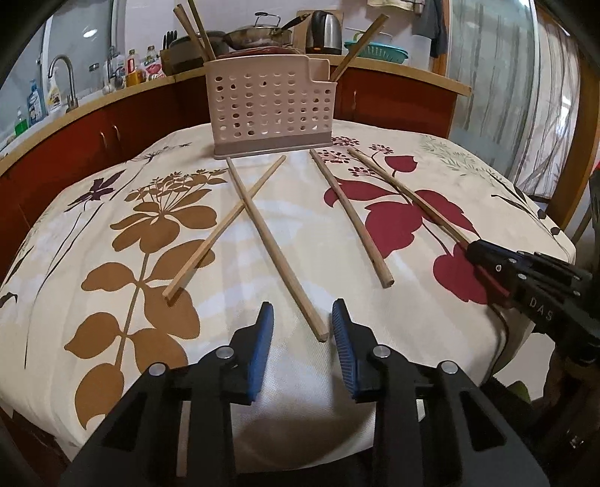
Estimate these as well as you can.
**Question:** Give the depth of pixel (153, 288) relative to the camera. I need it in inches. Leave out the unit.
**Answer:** 5.5

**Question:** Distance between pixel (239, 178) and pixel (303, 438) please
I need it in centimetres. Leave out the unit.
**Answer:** 24.4

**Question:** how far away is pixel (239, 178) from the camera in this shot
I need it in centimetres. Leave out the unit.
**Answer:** 24.2

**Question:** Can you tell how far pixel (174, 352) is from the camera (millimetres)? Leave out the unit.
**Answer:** 109

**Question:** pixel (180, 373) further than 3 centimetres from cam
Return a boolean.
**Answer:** true

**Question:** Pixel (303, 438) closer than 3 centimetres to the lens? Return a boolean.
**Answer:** false

